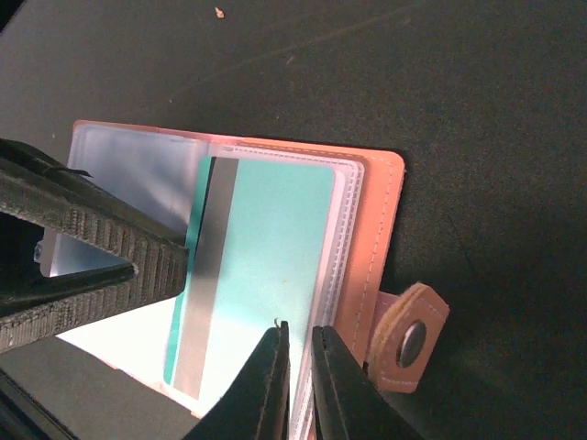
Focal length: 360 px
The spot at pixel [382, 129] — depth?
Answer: Roughly 4.3 inches
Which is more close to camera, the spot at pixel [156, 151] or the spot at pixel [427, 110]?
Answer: The spot at pixel [427, 110]
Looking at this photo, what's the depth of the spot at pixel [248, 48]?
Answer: Roughly 5.4 inches
